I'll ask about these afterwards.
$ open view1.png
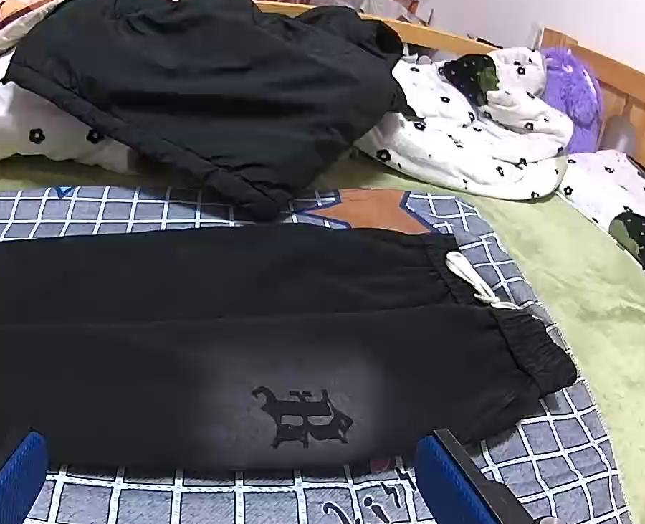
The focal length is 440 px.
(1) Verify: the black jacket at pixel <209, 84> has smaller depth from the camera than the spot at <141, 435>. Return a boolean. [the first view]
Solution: false
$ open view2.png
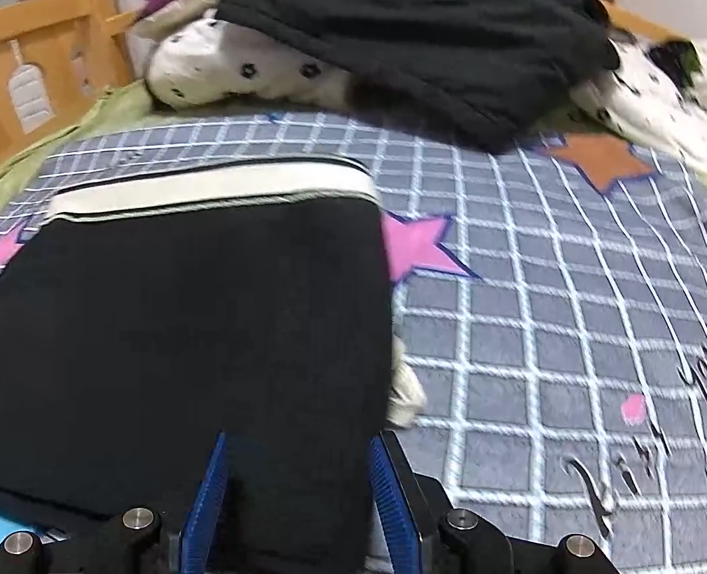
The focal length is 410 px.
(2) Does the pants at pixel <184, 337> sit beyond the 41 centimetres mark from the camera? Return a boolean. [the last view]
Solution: false
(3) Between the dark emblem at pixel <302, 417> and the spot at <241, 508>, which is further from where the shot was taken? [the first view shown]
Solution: the dark emblem at pixel <302, 417>
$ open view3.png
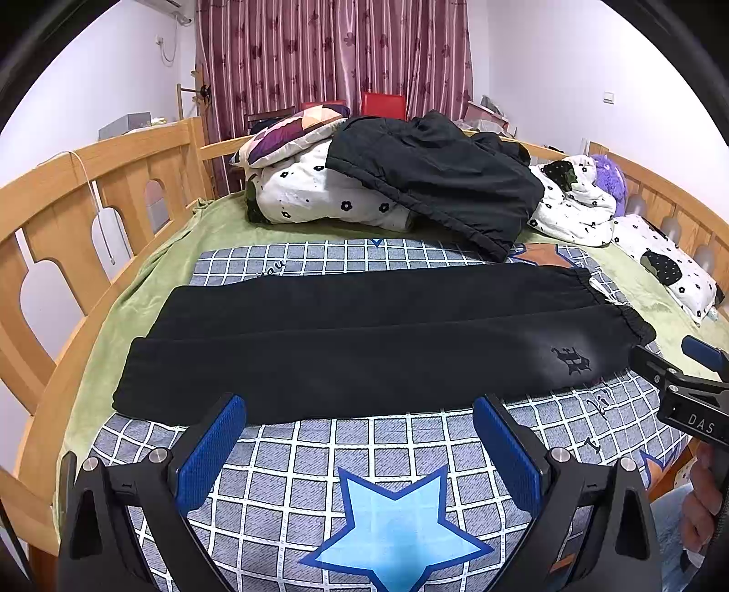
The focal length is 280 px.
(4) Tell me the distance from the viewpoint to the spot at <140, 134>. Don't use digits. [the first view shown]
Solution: fifty-one centimetres
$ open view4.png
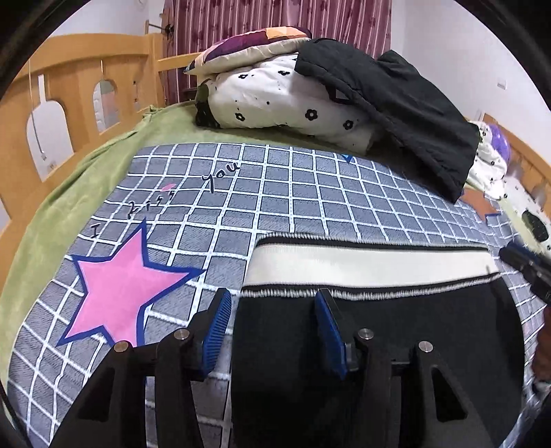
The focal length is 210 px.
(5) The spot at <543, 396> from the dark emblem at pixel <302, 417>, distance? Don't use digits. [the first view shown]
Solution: twenty-two centimetres
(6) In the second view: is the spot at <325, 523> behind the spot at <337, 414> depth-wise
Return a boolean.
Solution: false
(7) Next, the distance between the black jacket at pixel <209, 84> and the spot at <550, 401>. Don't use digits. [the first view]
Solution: fifty-three centimetres
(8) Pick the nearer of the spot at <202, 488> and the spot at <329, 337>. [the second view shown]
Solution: the spot at <202, 488>
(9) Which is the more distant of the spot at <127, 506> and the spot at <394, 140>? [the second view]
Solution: the spot at <394, 140>
